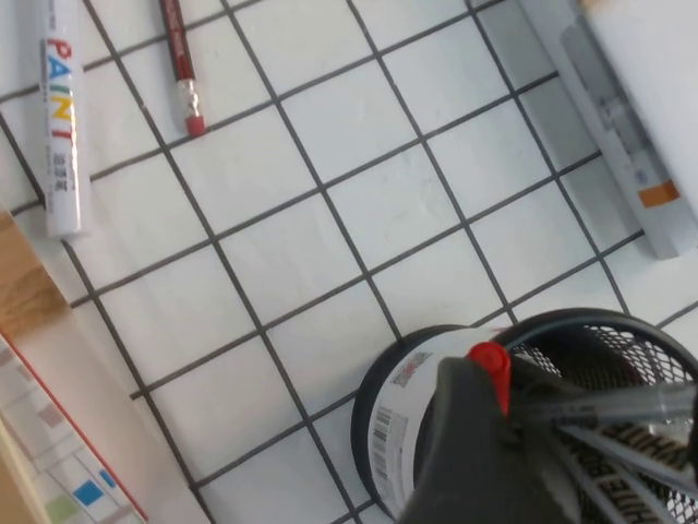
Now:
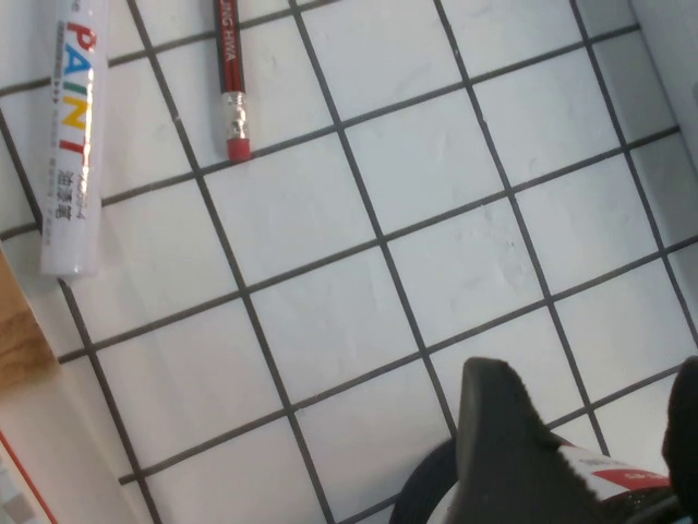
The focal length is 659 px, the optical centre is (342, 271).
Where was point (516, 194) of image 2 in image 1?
[428, 140]
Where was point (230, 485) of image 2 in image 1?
[219, 394]
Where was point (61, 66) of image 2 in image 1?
[46, 73]
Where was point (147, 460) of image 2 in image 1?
[150, 378]
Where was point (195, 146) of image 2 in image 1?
[160, 127]
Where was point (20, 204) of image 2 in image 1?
[24, 186]
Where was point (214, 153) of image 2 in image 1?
[176, 131]
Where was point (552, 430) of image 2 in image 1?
[478, 328]
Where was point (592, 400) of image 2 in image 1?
[509, 300]
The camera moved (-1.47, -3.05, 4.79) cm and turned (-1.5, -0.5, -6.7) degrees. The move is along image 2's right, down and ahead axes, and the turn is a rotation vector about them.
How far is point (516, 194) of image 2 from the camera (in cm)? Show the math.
Same point in image 1: (428, 140)
Lens distortion: small
With the camera's turn undone = (428, 140) rotated by (1.5, 0.5, 6.7) degrees = (450, 133)
Disparity in x = 450 − 516 = -66 px
Pixels from centre = 450 − 342 = 108 px
Depth = (focal length × move right − pixels from centre × move ahead) / disparity = (659 × (-1.47) − 108 × 4.79) / (-66) = (-968.73 − 517.32) / (-66) = -1486.05 / (-66) = 22.5 cm
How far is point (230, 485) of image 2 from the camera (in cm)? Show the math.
Same point in image 1: (219, 394)
Lens distortion: small
With the camera's turn undone = (219, 394) rotated by (1.5, 0.5, 6.7) degrees = (213, 361)
Disparity in y = 361 − 485 = -124 px
Pixels from centre = 361 − 271 = 90 px
Depth = (focal length × move down − pixels from centre × move ahead) / disparity = (659 × (-3.05) − 90 × 4.79) / (-124) = (-2009.95 − 431.1) / (-124) = -2441.05 / (-124) = 19.7 cm
